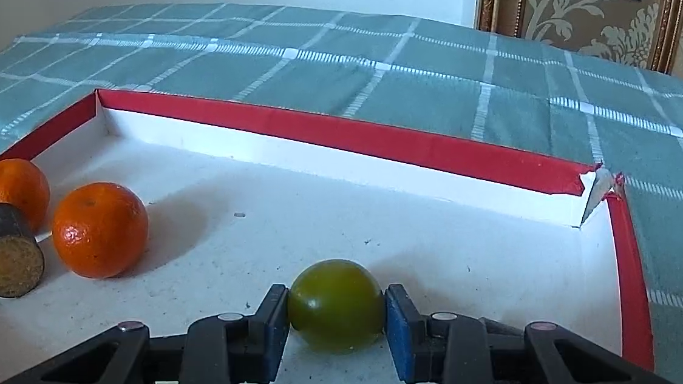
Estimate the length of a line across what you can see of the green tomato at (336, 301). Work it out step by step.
True span ≈ 2.9 cm
Opposite edges: (336, 259), (336, 352)
Apparent span = 352 - 259 = 93 px
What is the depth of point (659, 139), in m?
0.30
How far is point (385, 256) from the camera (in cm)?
20.1
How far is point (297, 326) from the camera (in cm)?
13.3
